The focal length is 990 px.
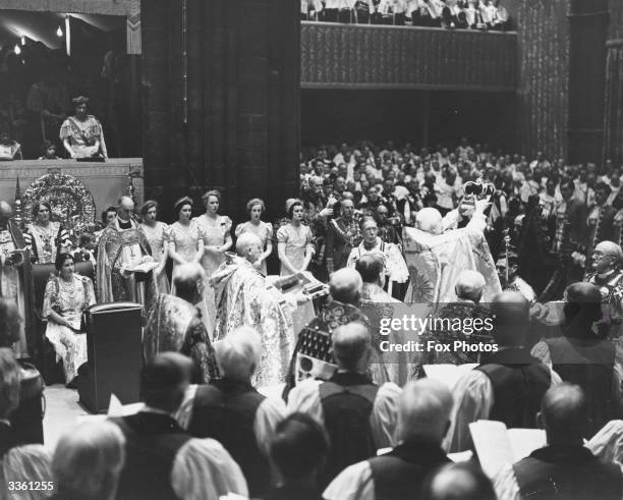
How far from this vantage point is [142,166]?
43.7ft

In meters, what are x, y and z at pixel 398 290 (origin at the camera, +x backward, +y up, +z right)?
(-10.66, -0.44, 0.93)

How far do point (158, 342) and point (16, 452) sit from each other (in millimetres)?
2263

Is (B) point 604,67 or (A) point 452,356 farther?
(B) point 604,67

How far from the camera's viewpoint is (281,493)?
3318 mm

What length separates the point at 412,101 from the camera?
25.5 metres

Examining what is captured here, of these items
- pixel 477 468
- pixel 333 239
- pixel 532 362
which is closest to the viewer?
pixel 477 468

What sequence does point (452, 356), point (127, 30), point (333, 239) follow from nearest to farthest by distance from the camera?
point (452, 356) < point (333, 239) < point (127, 30)

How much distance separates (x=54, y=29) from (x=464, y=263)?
9.79 metres

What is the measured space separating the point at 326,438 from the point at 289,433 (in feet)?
0.45

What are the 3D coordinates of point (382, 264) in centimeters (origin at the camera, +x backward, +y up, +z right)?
(-688, -10, 49)

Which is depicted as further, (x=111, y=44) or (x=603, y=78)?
(x=603, y=78)

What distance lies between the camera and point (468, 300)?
6.36 meters

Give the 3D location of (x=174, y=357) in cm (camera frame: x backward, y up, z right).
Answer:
(-394, -43, -54)

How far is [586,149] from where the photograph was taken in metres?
22.9

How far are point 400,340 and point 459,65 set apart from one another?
17913 millimetres

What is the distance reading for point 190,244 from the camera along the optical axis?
1029 cm

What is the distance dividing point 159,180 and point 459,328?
21.9 ft

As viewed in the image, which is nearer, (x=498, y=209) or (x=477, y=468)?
(x=477, y=468)

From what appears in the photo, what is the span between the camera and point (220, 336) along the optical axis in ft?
23.5

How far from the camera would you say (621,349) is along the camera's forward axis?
6289mm

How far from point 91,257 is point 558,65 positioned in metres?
16.6

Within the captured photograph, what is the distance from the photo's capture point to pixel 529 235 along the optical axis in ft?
36.3
